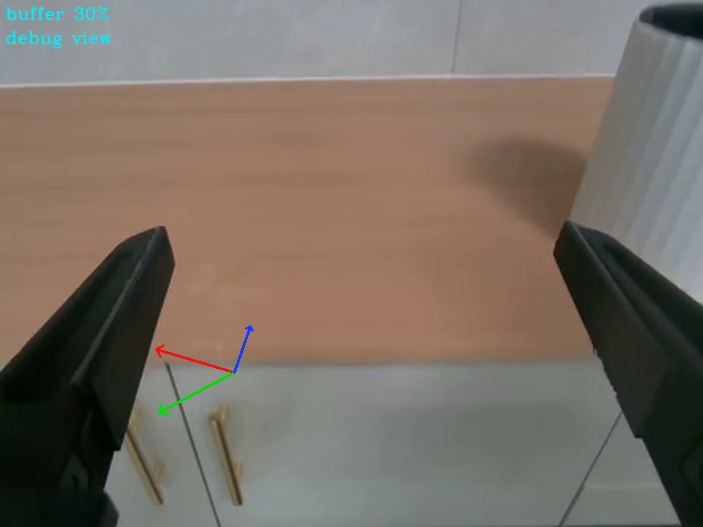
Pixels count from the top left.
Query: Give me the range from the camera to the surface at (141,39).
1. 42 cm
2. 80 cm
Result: 2. 80 cm
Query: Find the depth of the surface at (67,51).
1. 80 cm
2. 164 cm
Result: 1. 80 cm
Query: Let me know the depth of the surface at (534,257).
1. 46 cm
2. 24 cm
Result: 1. 46 cm
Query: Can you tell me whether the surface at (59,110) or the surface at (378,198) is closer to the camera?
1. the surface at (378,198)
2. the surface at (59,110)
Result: 1. the surface at (378,198)
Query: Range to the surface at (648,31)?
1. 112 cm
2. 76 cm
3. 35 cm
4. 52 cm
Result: 3. 35 cm
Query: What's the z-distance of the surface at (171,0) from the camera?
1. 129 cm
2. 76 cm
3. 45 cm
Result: 2. 76 cm
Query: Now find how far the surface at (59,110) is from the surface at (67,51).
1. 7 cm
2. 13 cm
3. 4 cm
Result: 2. 13 cm
